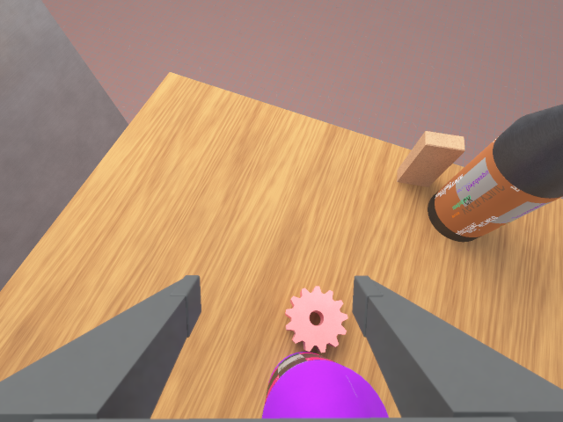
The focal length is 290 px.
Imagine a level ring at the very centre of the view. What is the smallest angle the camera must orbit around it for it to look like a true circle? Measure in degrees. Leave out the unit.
23

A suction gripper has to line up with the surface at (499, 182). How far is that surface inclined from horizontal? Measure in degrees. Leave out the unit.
90

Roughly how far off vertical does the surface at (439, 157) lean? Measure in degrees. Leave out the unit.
0

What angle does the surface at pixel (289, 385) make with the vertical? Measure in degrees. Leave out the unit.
30

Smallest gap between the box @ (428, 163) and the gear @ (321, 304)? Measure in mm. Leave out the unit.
143

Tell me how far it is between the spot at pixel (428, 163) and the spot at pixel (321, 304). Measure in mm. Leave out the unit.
166

